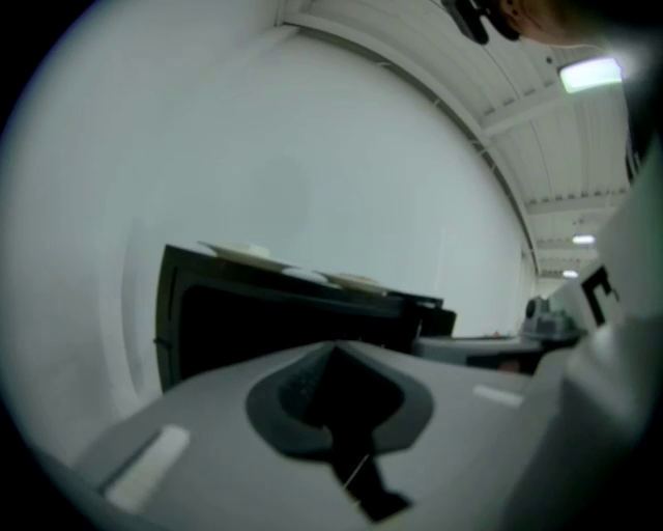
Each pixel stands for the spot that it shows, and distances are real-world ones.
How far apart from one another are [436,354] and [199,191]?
0.676m

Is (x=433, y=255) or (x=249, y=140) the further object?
(x=433, y=255)

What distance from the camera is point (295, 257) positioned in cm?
51.7

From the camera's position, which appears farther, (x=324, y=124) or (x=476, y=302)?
(x=476, y=302)

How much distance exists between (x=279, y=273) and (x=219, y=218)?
432mm

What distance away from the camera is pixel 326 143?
0.542 m

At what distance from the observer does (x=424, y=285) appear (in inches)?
29.81

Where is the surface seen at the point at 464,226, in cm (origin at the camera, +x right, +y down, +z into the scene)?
(96.5, -28.0, 92.5)

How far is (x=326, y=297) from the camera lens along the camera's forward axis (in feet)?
0.575

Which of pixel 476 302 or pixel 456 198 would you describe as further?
pixel 476 302

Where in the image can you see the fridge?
(270,323)

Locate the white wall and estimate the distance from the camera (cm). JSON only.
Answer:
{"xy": [310, 156], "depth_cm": 52.0}

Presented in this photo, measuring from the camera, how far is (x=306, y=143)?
0.512 meters

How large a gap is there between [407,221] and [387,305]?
628mm

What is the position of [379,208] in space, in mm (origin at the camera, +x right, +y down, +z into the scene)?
(202, -241, 636)

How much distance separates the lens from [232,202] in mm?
432

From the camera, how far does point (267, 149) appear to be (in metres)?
0.462

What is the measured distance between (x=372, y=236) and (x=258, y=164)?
510 mm

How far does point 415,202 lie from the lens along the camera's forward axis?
723 millimetres
